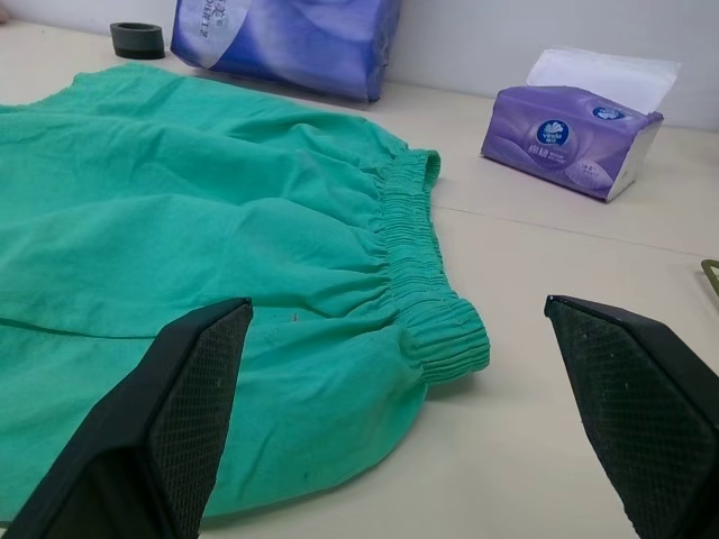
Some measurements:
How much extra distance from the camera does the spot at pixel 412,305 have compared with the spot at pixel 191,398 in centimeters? Approx. 12.0 cm
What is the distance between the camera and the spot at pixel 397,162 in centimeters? Approx. 33.6 cm
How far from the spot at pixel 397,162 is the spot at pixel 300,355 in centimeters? Approx. 21.3 cm
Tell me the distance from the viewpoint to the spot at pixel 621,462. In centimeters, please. Approx. 7.4 cm
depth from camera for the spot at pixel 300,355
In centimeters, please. Approx. 16.3 cm
